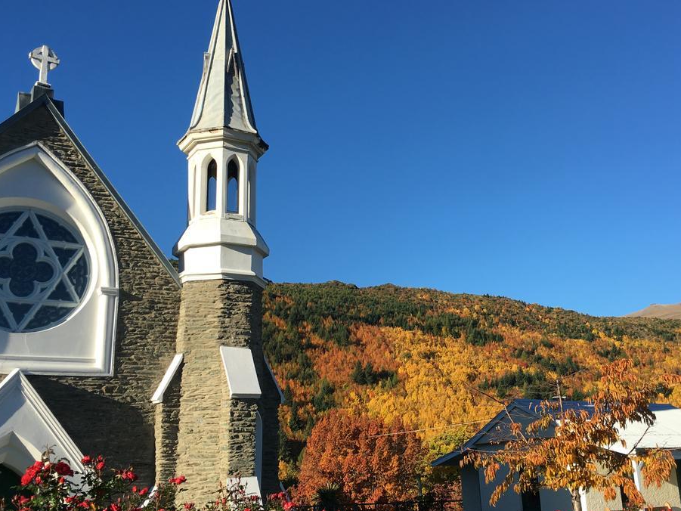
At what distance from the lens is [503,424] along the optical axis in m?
20.5

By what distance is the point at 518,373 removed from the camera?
185 ft

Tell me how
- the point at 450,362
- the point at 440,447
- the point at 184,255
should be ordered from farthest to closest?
the point at 450,362
the point at 440,447
the point at 184,255

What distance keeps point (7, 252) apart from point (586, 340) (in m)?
68.3

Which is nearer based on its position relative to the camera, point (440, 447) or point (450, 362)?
point (440, 447)

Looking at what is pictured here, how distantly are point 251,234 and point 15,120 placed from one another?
16.5ft

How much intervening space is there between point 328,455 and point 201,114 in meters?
21.7

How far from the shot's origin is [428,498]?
30743 millimetres

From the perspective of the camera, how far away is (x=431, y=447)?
38.8 m

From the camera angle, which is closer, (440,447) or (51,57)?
(51,57)

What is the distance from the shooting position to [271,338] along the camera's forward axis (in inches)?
2605

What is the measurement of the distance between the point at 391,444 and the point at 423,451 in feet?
12.3

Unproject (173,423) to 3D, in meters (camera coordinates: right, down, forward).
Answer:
(-3.13, 3.17, 13.23)

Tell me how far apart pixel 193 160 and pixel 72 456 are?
21.2ft

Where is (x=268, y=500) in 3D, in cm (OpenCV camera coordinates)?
(-108, 370, 1055)

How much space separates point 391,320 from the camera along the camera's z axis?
77.3 metres

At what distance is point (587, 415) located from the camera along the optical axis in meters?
12.6

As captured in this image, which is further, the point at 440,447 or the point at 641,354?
the point at 641,354

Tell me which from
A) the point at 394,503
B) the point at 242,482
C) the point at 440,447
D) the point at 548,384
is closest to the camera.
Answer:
the point at 242,482

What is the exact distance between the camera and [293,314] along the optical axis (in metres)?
75.5

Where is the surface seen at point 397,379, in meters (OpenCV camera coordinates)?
(4.92, 10.58, 58.67)

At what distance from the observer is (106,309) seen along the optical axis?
1366 cm

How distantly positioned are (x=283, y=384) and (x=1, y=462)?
44573 mm
